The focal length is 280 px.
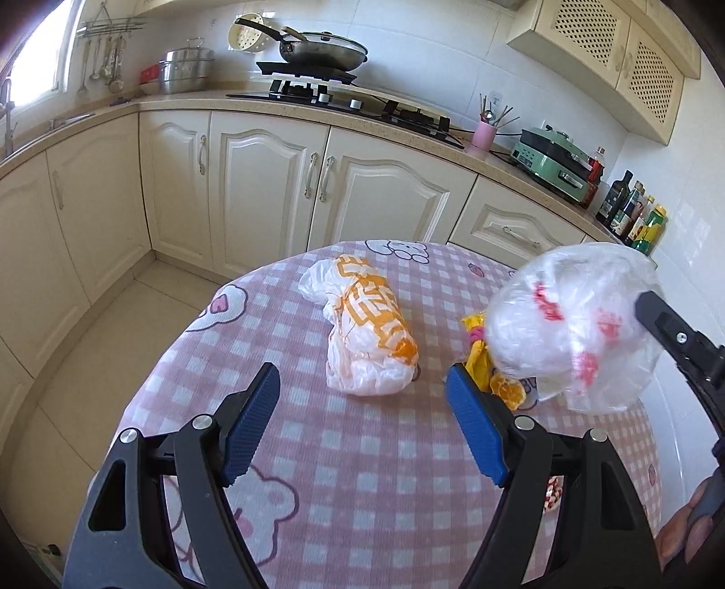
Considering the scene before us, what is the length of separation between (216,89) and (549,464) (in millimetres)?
1532

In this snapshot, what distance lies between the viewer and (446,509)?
0.130 meters

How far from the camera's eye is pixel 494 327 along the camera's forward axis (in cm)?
15.3

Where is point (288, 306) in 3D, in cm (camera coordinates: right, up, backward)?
(-5.9, -0.9, -22.1)

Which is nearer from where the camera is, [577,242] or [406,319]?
[406,319]

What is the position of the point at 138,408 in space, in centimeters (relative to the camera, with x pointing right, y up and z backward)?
(-14.3, -7.2, -12.5)

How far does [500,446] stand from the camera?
66mm

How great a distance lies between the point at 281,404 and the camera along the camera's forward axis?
0.529 ft

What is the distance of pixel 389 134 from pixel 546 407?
0.667m

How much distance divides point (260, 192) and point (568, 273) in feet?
2.831

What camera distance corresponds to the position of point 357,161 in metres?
0.688

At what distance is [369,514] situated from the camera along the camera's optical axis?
12.2 centimetres

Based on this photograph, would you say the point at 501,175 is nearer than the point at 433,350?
No

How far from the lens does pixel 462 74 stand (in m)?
0.856

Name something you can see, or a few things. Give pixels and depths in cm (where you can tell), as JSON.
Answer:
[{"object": "bench", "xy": [362, 475], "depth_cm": 14.0}, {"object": "clear plastic bag", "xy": [576, 325]}]

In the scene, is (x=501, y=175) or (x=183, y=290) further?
(x=183, y=290)

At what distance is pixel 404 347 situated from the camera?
0.151 meters

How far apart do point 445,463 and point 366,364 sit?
88mm
